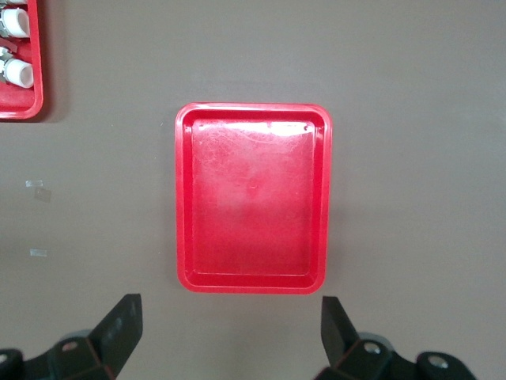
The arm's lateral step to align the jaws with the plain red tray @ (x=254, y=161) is 0.013 m to the right.
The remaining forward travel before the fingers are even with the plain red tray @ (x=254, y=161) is 0.395 m.
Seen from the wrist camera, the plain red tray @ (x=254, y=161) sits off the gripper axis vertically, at 0.067 m up.
